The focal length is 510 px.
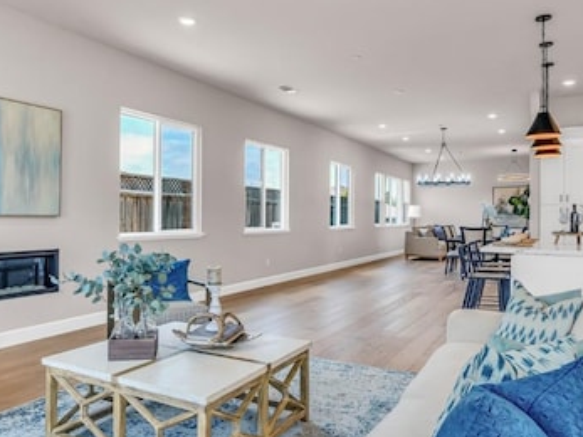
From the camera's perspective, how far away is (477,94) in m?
7.17

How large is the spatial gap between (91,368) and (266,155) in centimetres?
613

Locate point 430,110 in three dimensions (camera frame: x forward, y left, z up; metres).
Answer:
(8.16, -2.18, 1.72)

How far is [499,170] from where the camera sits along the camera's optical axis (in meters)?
15.5

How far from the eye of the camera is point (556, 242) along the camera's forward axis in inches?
217

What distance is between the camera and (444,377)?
220cm

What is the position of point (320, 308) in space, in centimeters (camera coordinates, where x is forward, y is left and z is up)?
(617, -33, -107)

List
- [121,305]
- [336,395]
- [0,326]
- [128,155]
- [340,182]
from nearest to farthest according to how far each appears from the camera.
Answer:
[121,305] → [336,395] → [0,326] → [128,155] → [340,182]

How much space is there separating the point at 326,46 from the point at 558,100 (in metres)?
3.83

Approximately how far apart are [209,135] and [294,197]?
2539 millimetres

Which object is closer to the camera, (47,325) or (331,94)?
(47,325)

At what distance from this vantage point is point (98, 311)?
5024mm

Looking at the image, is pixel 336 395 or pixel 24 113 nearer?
pixel 336 395

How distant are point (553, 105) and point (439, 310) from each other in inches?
131

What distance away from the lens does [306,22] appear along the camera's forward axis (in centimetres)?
445

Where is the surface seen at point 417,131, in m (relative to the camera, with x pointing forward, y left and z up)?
(10.22, -2.47, 1.72)

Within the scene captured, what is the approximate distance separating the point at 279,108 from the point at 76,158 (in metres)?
3.89

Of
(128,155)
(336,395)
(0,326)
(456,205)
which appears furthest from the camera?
(456,205)

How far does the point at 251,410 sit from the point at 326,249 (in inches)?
283

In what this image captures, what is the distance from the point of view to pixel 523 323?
220cm

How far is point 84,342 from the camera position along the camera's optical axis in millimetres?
4326

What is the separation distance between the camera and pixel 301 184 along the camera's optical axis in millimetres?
9015
